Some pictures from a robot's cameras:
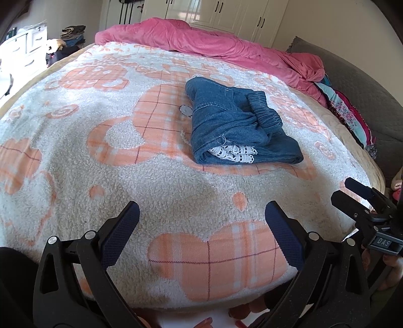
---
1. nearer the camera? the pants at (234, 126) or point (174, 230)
Point (174, 230)
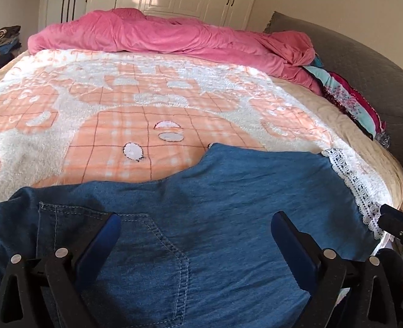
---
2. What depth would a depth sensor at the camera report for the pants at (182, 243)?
0.142 meters
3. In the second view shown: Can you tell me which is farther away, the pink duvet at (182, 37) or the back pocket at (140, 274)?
The pink duvet
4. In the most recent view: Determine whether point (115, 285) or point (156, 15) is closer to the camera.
Point (115, 285)
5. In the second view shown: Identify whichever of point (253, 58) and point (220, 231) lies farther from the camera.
Point (253, 58)
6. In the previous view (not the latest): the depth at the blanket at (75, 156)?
0.135 meters
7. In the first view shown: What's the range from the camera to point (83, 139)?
0.154 meters
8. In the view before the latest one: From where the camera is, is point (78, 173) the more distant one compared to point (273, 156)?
No
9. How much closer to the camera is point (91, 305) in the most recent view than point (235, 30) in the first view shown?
1.837 meters
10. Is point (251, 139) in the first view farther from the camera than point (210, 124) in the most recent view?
No
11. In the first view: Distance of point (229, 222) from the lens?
0.142 meters
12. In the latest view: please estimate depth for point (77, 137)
0.208 meters
